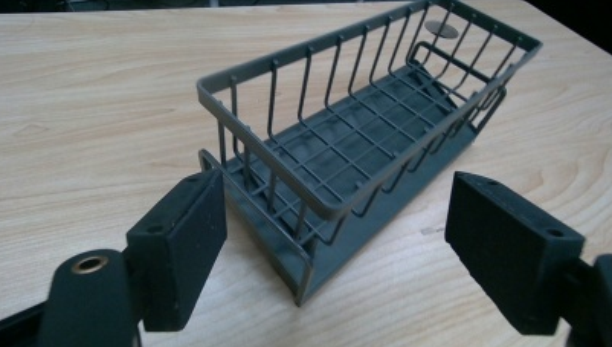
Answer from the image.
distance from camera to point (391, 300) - 21.1 cm.
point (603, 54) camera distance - 49.8 cm.
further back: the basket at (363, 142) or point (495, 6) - Point (495, 6).
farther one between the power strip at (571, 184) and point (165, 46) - Not in this picture.
